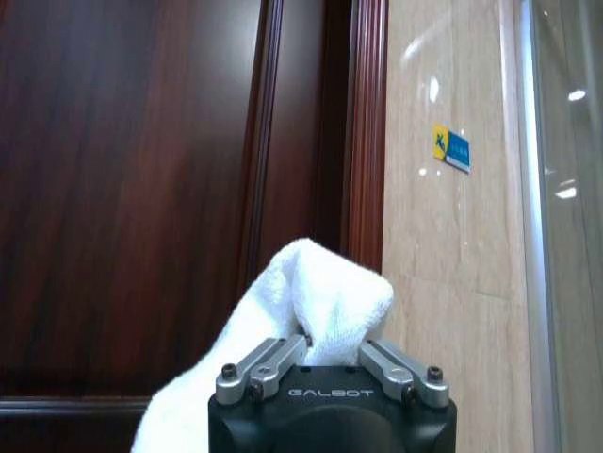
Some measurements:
**Which would the camera see as farther away: the towel at pixel column 311, row 311 or the surface at column 253, row 170?**
The surface at column 253, row 170.

**Which would the camera see as farther away: the dark wooden door at pixel column 141, row 189 or the surface at column 366, row 377?**
The dark wooden door at pixel column 141, row 189.

**Which would the camera see as farther away: the surface at column 373, row 41 or the surface at column 26, row 400?**
The surface at column 373, row 41.

